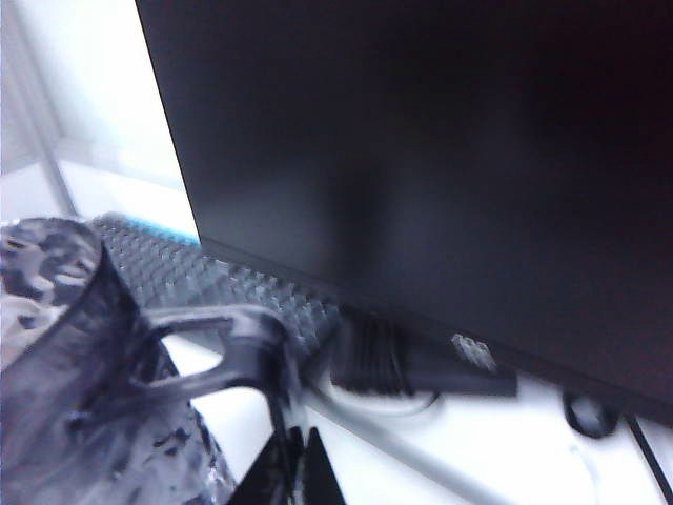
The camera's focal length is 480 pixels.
camera to the dark keyboard near column 211, row 285 distance pls
Approximately 526 mm.
What's the z-distance of the spot at column 48, row 211 from the camera?
Roughly 768 mm.
Quick one: depth of the spot at column 602, row 184?
Maybe 212 mm.
Depth reading at the spot at column 484, row 330?
The camera is 292 mm from the spot at column 484, row 330.
Let me know the depth of the spot at column 433, row 416.
It's about 382 mm away.
